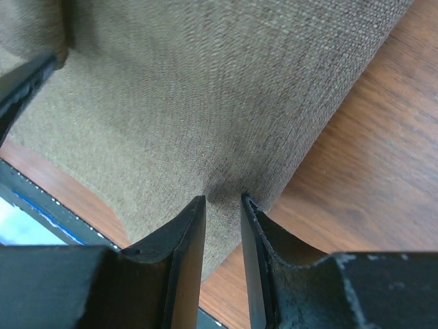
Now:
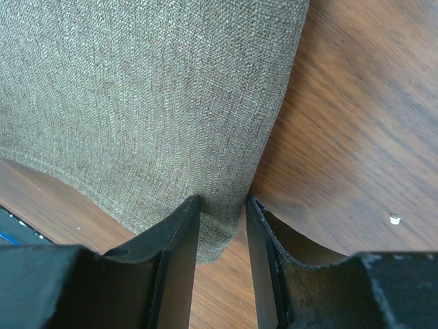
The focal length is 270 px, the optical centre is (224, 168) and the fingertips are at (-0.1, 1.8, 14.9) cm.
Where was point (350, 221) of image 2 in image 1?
[414, 226]
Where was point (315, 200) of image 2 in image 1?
[372, 205]
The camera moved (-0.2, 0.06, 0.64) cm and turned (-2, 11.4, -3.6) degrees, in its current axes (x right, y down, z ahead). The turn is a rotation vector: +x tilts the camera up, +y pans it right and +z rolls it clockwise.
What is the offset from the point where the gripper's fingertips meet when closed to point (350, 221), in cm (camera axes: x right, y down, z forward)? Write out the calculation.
Match in image 1: (414, 226)
Lens distortion: small, but there's too little parallax to triangulate reliably
Depth by eye ≈ 13.5 cm
Right of the camera = (x - centre x) × depth / focal length = (350 - 224) × 13.5 / 270 = 6.3 cm
Down from the camera = (y - centre y) × depth / focal length = (221 - 168) × 13.5 / 270 = 2.6 cm
From the fingertips = (right, down, depth) - fingertips = (6.3, 2.6, 13.5) - (-0.1, 1.8, 14.9) = (6.4, 0.8, -1.4) cm
If I closed now, would that point be between the fingertips? no
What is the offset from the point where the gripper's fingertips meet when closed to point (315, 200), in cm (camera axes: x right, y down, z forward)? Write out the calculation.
Match in image 1: (372, 205)
Lens distortion: small
With the camera's turn undone = (372, 205) rotated by (2, -11.4, 3.6) degrees = (306, 200)
Disparity in x = 306 - 315 = -9 px, too small to triangulate
Depth by eye ≈ 13.4 cm
Right of the camera = (x - centre x) × depth / focal length = (315 - 224) × 13.4 / 270 = 4.5 cm
Down from the camera = (y - centre y) × depth / focal length = (200 - 168) × 13.4 / 270 = 1.6 cm
From the fingertips = (right, down, depth) - fingertips = (4.5, 1.6, 13.4) - (-0.1, 1.8, 14.9) = (4.6, -0.2, -1.5) cm
If I closed now, would that point be between the fingertips? maybe
